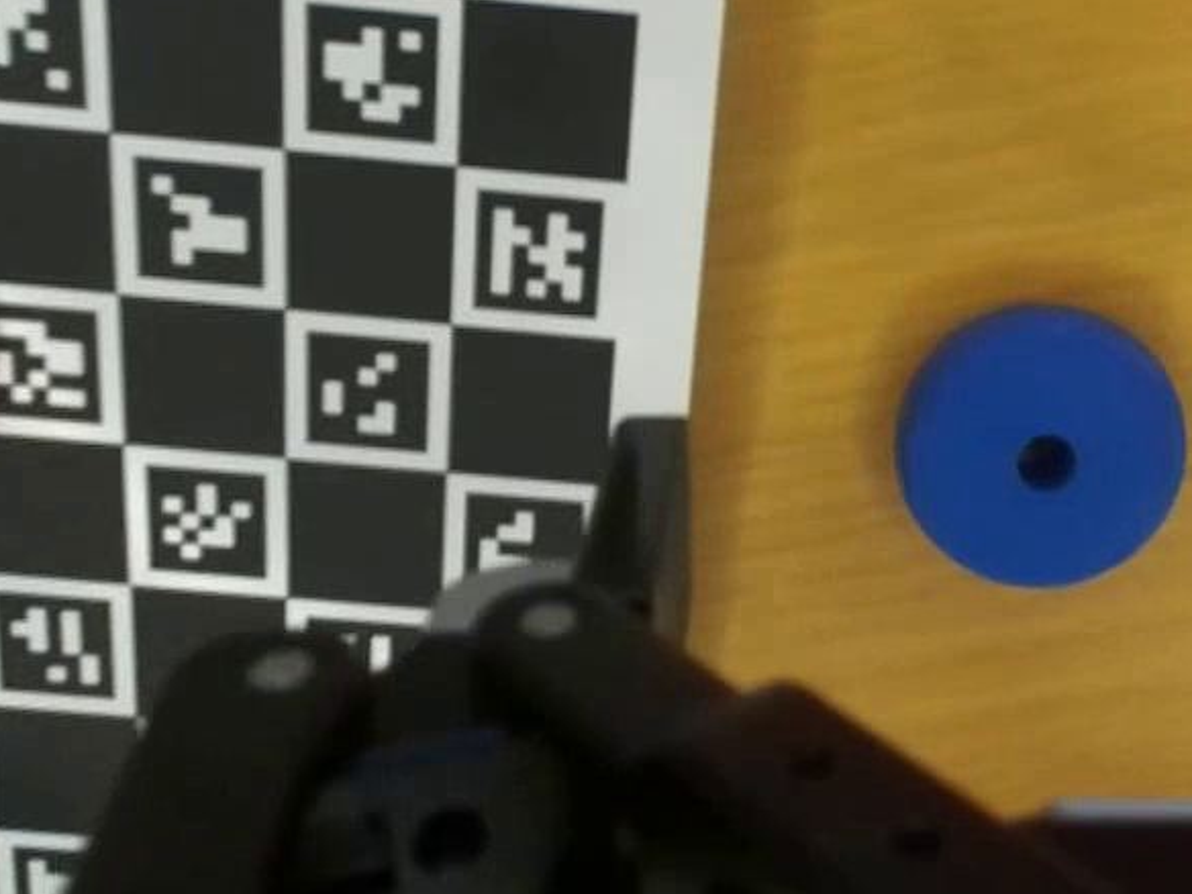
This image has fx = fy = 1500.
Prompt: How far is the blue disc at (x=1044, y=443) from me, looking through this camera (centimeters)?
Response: around 19.9 centimeters

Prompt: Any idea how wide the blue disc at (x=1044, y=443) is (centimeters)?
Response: around 3.7 centimeters

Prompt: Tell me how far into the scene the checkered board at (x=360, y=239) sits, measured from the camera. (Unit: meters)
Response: around 0.179 meters

